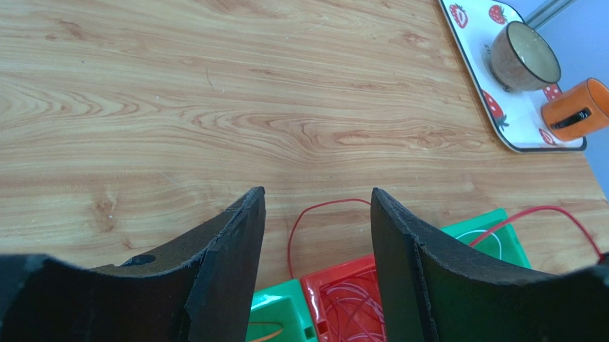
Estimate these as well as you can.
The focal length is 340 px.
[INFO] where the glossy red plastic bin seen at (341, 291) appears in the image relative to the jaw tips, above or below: below
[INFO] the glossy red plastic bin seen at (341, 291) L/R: right
